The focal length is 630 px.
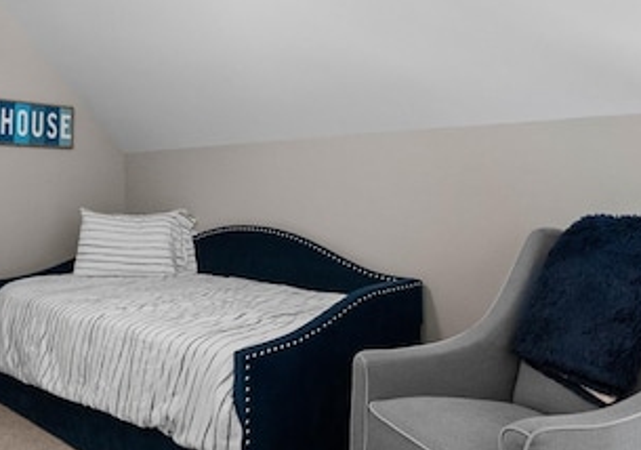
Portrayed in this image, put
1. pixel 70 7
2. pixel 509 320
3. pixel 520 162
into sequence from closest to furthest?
pixel 509 320
pixel 520 162
pixel 70 7

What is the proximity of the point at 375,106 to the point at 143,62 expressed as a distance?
140 centimetres

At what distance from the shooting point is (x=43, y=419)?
2833 millimetres

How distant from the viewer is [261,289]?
320 cm

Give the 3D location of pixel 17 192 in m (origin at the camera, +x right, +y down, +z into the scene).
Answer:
(-1.87, -0.20, 3.72)

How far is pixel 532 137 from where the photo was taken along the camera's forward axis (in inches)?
99.3

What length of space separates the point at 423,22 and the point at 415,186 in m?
0.78

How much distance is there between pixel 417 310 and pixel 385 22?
1.21 meters

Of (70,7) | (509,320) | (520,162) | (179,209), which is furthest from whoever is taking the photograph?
(179,209)

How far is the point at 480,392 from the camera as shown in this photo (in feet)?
6.93

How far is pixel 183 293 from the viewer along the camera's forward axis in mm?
3023

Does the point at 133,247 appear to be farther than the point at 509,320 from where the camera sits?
Yes

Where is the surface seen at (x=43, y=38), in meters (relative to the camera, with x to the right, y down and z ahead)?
(-1.71, -1.15, 3.67)

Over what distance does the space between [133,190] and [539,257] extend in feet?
9.72

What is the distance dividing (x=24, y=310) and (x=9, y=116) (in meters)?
1.37

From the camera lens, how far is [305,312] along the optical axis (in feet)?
8.63

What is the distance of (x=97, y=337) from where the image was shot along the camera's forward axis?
2.46 m

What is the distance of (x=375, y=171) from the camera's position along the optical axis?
3.02m

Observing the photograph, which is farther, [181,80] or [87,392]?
[181,80]

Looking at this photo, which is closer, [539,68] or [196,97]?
[539,68]

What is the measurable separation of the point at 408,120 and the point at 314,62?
50 centimetres

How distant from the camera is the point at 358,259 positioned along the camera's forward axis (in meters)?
3.11

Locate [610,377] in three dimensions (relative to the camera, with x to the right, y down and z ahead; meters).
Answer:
(0.76, 0.40, 1.78)
